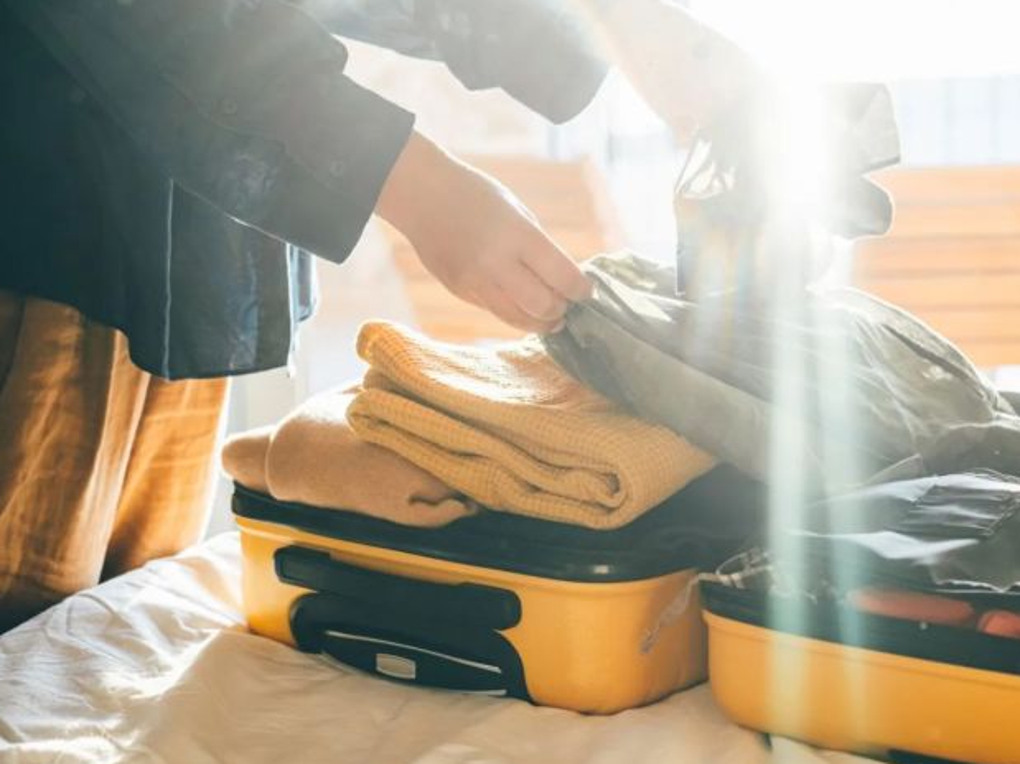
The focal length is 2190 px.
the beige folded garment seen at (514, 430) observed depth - 180.7 cm
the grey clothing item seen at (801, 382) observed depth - 190.8 cm
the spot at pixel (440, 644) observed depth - 183.4 cm
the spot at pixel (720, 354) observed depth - 190.5 cm
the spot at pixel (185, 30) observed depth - 179.1 cm
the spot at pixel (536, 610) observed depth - 177.8 cm
